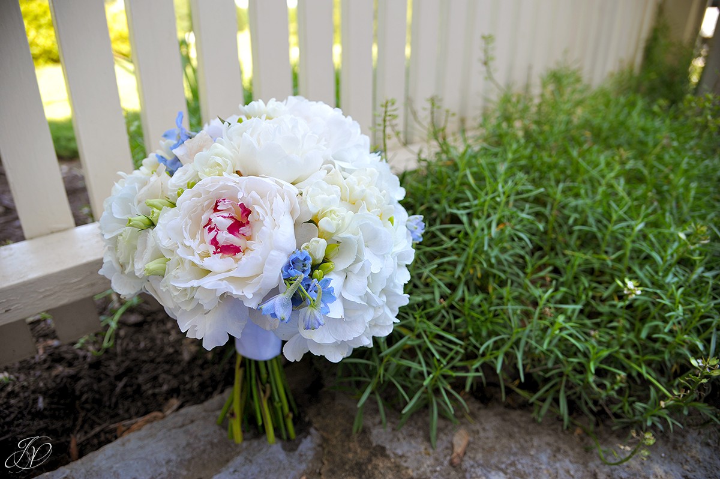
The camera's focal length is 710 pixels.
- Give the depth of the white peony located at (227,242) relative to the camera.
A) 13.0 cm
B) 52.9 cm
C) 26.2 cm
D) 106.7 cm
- B
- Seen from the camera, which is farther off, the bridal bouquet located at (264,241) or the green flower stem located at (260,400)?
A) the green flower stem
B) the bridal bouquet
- A
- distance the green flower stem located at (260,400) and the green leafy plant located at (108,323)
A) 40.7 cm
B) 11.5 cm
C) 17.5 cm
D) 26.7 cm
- D
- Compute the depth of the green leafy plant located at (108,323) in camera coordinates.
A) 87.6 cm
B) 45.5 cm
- A
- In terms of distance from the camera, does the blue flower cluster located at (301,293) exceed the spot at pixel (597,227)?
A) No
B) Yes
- A
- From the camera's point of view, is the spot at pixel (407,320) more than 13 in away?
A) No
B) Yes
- B
